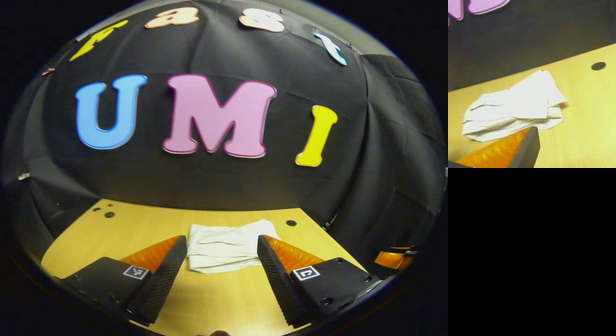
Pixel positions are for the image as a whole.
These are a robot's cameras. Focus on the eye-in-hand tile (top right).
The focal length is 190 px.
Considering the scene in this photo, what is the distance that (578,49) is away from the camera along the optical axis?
0.704 metres

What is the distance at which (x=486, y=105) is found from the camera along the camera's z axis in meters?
0.613

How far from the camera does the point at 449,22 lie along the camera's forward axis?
61.5 cm

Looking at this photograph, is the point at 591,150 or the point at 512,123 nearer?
the point at 591,150

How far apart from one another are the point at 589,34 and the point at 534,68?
273 millimetres

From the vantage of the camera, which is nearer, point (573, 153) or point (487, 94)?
point (573, 153)

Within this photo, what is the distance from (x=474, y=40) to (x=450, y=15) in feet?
0.475

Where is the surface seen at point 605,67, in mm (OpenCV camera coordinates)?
(246, -61, 586)

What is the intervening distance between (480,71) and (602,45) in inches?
20.82

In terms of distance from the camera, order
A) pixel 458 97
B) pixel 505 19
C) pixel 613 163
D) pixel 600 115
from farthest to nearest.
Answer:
1. pixel 458 97
2. pixel 505 19
3. pixel 600 115
4. pixel 613 163

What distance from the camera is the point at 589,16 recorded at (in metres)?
0.597

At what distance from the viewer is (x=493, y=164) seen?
0.341 feet

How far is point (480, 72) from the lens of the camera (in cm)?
79.7

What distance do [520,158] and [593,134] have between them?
1.071ft

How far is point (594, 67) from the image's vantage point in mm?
611

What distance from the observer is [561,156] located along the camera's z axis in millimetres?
387

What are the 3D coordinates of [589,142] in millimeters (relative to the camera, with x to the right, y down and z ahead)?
(117, 152, 383)

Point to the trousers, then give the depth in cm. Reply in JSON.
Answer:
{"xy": [516, 107], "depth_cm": 53.3}
